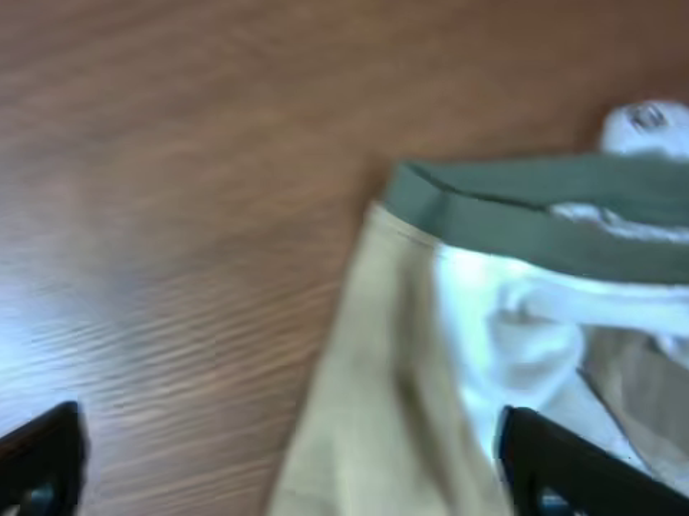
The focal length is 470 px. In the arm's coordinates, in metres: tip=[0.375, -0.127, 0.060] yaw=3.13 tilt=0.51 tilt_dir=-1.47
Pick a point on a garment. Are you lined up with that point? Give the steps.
Garment: pixel (513, 306)
Spot straight below the gripper: (315, 369)
Error right in the image ≈ 0.067 m
Error up in the image ≈ 0.024 m
Image right, in the arm's axes = (cos(yaw), sin(yaw)) = (cos(3.13), sin(3.13)) = (-1.000, 0.012)
Image up, in the arm's axes = (-sin(yaw), cos(yaw)) = (-0.012, -1.000)
Move = error right · image right + error up · image up = 0.067 · (-1.000, 0.012) + 0.024 · (-0.012, -1.000) = (-0.067, -0.023) m
Target = tip + move = (0.375, -0.127) + (-0.067, -0.023) = (0.308, -0.150) m
Length of the move = √((-0.067)² + (-0.023)²) = 0.071 m
Lined up (within 0.02 m)? 0.071 ≥ 0.02, so no
